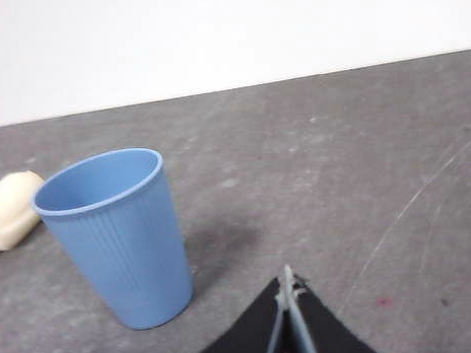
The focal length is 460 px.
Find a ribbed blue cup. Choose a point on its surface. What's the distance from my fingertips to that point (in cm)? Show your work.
Where the fingertips would meet: at (286, 288), depth ≈ 13.4 cm
Ribbed blue cup: at (107, 207), depth ≈ 25.8 cm
Ahead = object depth - fingertip depth = 25.8 - 13.4 = 12.4 cm
Right of the fingertips ≈ -10.1 cm
Down from the fingertips ≈ -2.2 cm
Distance = √(ahead² + right² + down²) = √(12.4² + (-10.1)² + (-2.2)²) = 16.1 cm
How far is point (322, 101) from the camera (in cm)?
64.0
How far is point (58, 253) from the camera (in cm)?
43.4
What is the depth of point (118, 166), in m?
0.326
